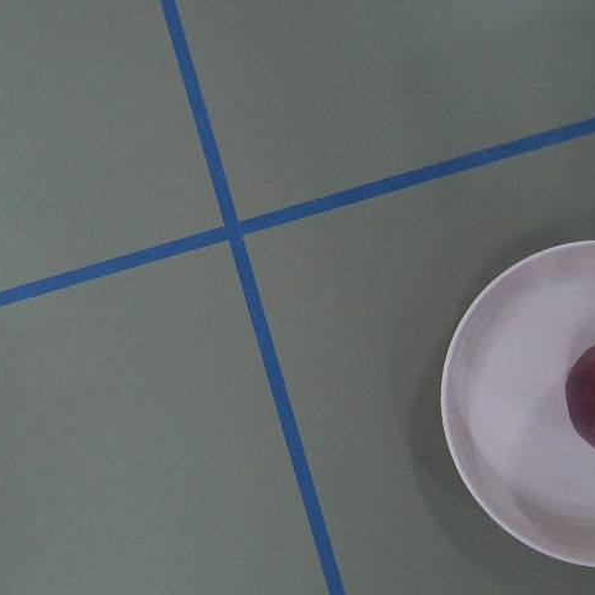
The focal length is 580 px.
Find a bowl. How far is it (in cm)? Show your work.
Location: (584, 507)
Endpoints: (550, 248), (550, 555)
Span in the image = 555 - 248 = 307 px
Actual span ≈ 18.9 cm
Depth = focal length × actual span / span in the image = 580 × 18.9 / 307 = 35.7 cm
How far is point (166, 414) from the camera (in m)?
0.393
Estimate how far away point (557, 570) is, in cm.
37.3
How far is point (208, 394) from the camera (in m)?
0.393
